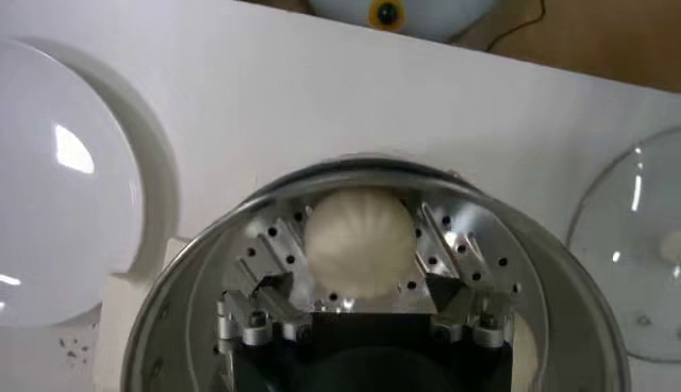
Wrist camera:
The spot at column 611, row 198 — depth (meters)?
0.401 m
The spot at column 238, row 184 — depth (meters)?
0.404 m
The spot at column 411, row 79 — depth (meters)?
0.383 m
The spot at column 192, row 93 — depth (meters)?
0.385 m
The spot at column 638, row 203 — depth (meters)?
0.402 m
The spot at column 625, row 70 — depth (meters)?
1.051 m
